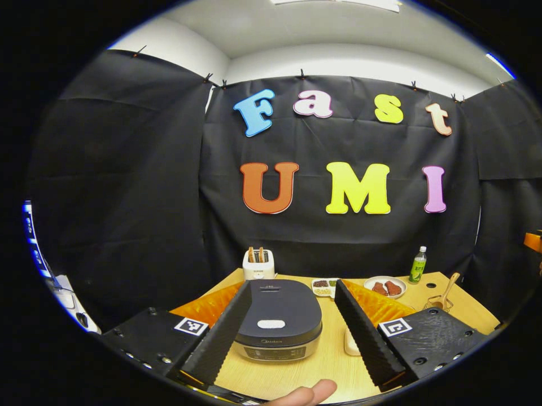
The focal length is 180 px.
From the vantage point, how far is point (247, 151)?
0.922m

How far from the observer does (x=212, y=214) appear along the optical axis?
3.117 ft

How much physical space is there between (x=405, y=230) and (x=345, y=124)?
2.349 feet

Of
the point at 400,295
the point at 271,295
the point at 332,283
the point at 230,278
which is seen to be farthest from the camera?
the point at 230,278

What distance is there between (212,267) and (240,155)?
2.382 ft

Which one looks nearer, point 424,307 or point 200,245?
point 424,307

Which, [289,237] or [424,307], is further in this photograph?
[289,237]

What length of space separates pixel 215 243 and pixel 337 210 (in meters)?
0.686

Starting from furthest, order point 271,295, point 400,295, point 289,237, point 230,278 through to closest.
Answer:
1. point 289,237
2. point 230,278
3. point 400,295
4. point 271,295

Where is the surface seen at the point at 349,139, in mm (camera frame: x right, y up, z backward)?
(393, 380, -815)

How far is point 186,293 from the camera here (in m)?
0.803

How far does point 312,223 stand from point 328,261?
0.811ft

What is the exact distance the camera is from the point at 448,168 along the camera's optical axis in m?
0.609

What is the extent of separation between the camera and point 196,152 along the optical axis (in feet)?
2.941

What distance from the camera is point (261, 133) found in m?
0.913

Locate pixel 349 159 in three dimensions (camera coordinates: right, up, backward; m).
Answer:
(0.389, 0.253, -0.824)

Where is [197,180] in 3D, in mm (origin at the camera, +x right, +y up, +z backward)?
(-402, 135, -910)

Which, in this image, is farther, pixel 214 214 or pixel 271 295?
pixel 214 214

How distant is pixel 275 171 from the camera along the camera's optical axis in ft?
2.951

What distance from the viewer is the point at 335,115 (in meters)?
0.819

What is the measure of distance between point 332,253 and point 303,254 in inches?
5.78

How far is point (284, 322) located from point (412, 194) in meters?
0.890

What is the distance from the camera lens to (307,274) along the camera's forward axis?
862 millimetres
